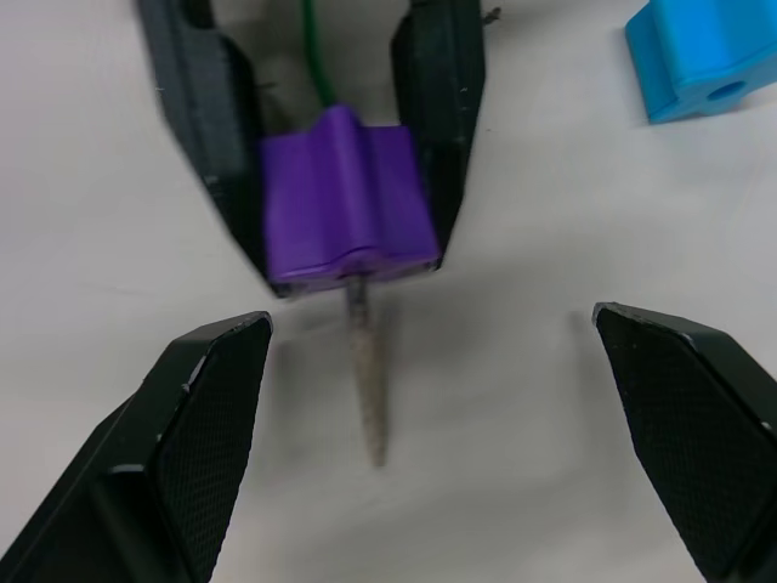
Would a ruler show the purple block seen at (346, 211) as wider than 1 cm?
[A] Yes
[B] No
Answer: [A] Yes
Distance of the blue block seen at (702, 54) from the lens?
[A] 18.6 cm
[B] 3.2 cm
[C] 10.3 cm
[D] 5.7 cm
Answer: [C] 10.3 cm
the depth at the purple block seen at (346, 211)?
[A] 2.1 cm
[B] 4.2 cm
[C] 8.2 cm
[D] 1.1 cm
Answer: [C] 8.2 cm
